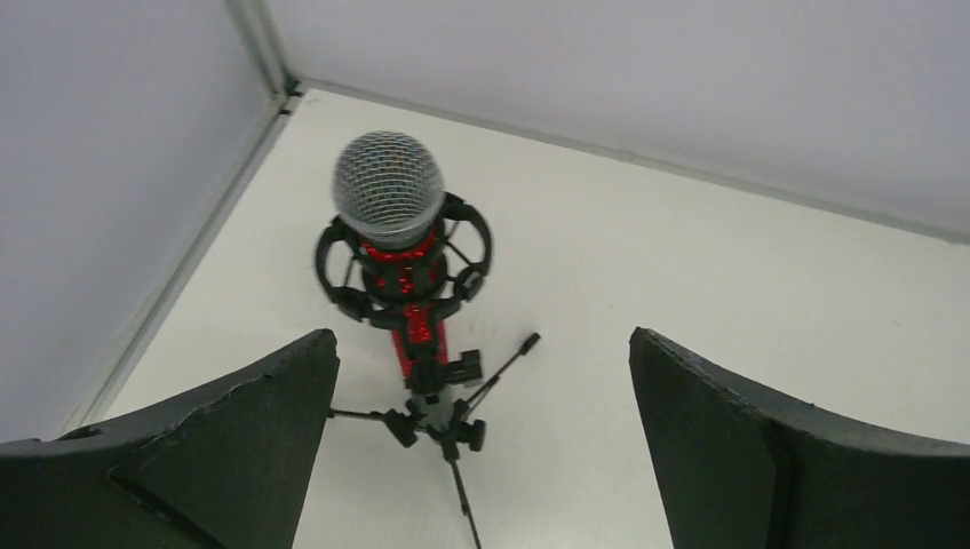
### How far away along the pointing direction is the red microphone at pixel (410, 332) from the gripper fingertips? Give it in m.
0.084

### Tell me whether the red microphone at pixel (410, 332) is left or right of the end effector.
left

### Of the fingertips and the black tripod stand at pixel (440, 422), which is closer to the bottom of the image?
the black tripod stand at pixel (440, 422)

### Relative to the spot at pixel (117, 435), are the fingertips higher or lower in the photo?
higher

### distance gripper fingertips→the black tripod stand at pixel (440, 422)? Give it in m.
0.203

